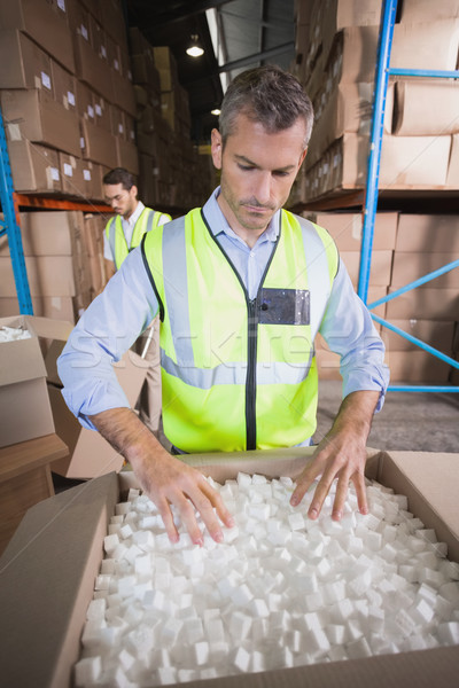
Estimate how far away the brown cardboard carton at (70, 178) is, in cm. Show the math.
Endpoints: (59, 152), (84, 198)
Physical size ≈ 40.3 cm
Size in the image = √((84 − 59)² + (198 − 152)²) = 52 px
Focal length ≈ 380 px
Distance = focal length × physical size / size in the image = 380 × 40.3 / 52 = 294.5 cm
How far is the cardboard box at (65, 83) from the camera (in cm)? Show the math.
Endpoints: (51, 60), (75, 111)
Physical size ≈ 41.7 cm
Size in the image = √((75 − 51)² + (111 − 60)²) = 56 px
Distance = focal length × physical size / size in the image = 380 × 41.7 / 56 = 283.0 cm
